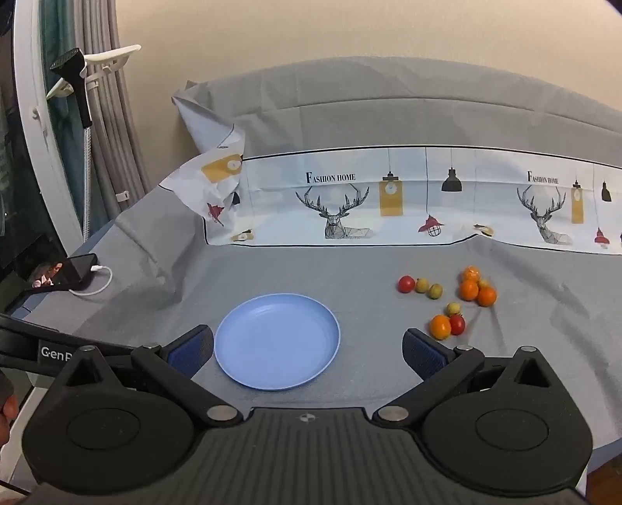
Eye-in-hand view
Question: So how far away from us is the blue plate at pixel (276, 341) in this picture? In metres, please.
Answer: 0.443 metres from the camera.

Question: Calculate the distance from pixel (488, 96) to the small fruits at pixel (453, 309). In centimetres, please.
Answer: That's roughly 55.6 centimetres.

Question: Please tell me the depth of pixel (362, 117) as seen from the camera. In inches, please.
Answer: The depth is 25.4 inches.

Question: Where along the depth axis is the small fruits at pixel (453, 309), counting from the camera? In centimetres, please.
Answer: 44.1 centimetres.

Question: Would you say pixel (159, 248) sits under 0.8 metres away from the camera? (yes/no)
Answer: Yes

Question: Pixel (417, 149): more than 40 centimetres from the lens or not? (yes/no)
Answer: Yes

